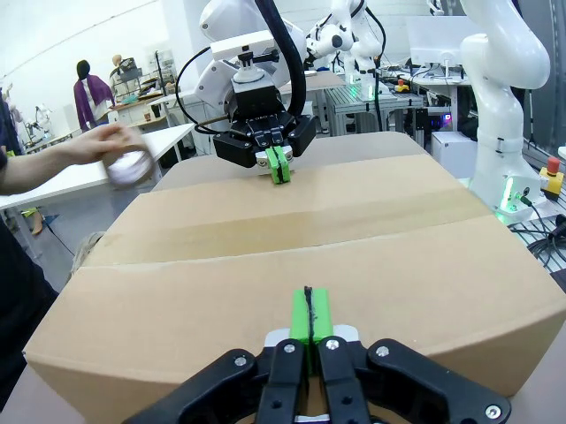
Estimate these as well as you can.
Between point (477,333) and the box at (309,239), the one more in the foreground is point (477,333).
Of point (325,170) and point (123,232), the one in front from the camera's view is point (123,232).
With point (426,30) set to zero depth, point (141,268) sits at -62.9in.
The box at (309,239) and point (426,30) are 90.4in apart.
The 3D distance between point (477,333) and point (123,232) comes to 11.6in.
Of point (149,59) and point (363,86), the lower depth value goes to point (363,86).
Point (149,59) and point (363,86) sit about 144.5in from each other.
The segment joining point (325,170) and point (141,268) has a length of 8.3in.
